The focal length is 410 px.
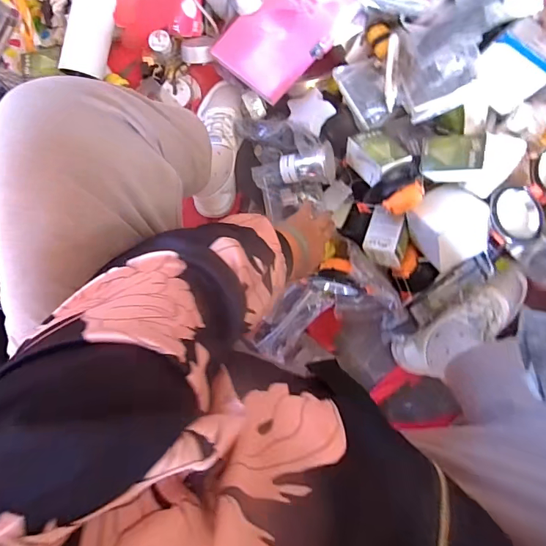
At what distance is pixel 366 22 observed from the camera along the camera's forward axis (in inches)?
24.32

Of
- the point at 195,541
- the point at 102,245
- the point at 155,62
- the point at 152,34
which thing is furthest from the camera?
the point at 155,62

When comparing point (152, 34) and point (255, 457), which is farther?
point (152, 34)

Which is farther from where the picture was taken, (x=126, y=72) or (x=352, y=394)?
(x=126, y=72)

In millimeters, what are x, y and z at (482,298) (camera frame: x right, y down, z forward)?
(325, 25, 749)

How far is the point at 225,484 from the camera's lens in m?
0.195

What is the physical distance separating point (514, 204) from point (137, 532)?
70.4 centimetres

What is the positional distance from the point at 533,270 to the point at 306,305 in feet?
1.141

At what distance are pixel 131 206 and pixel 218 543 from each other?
247mm

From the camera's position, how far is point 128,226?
34.4 cm

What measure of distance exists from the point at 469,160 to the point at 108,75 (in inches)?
23.59

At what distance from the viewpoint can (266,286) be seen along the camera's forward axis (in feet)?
1.311

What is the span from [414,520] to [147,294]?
0.600 feet

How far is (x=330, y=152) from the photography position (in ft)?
2.109

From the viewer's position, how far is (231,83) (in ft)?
2.156

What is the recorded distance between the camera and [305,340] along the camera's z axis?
793mm

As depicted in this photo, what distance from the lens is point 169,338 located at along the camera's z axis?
0.223 m

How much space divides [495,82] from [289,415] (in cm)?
56.2

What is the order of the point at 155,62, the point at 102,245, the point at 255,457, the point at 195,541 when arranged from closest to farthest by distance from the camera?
the point at 195,541 → the point at 255,457 → the point at 102,245 → the point at 155,62

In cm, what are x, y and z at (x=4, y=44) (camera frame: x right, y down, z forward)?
(-49.9, -42.4, 62.8)

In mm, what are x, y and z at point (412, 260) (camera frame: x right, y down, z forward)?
(213, -33, 711)

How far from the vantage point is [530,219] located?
678mm

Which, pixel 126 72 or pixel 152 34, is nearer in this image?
pixel 152 34
